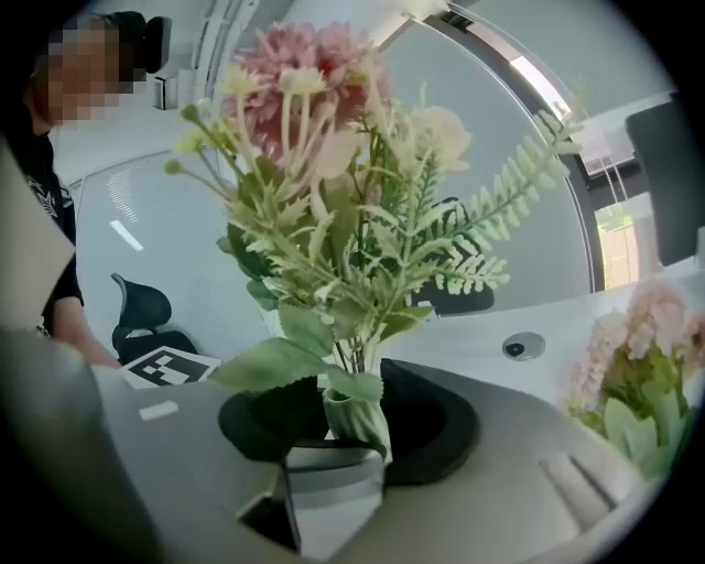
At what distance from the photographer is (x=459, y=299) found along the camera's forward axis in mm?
317

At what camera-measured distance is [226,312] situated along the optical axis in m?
0.854

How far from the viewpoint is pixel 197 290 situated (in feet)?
2.557

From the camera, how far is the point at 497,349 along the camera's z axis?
193 millimetres

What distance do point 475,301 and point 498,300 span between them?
0.191 ft

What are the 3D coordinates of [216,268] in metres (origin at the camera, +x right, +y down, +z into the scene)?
(-0.817, -0.061, 0.858)

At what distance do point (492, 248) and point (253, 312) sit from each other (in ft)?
3.818

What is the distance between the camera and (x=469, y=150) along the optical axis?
1.036 feet

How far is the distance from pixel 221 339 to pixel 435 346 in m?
1.090

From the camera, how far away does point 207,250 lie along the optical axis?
0.840 meters

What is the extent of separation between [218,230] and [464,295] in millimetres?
1278

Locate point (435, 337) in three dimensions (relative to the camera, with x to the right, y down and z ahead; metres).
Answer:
(0.178, 0.123, 0.312)

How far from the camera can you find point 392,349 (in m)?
0.341

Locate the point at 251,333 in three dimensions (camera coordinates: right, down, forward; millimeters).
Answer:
(-604, 339, 910)

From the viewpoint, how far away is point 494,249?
1.131 ft

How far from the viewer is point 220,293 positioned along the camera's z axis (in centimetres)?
85.3
